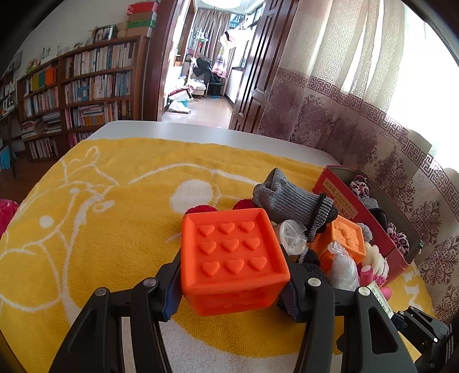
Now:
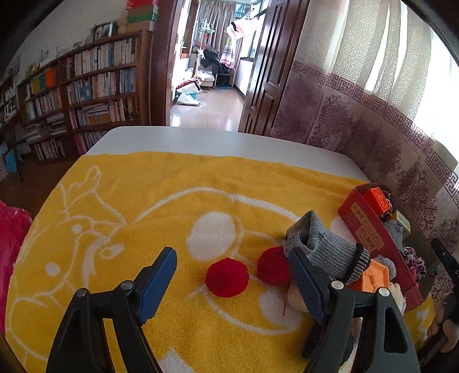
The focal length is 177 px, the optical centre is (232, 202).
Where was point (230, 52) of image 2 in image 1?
[222, 62]
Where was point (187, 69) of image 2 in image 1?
[180, 77]
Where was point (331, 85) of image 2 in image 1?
[310, 86]
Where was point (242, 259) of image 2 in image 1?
hidden
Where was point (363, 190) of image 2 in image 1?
[336, 170]
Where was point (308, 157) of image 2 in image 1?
[286, 149]
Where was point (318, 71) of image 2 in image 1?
[301, 76]
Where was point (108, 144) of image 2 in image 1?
[106, 133]
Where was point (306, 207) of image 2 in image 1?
hidden
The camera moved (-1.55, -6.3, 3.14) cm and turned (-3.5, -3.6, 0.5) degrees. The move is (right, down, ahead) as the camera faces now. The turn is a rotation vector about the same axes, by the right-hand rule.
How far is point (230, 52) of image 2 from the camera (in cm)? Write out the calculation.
Same point in image 1: (222, 62)
Lens distortion: too large to triangulate
Estimated depth ≈ 292.8 cm
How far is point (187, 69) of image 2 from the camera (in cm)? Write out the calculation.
Same point in image 1: (180, 77)
Lens distortion: too large to triangulate
Estimated depth ≈ 300.5 cm
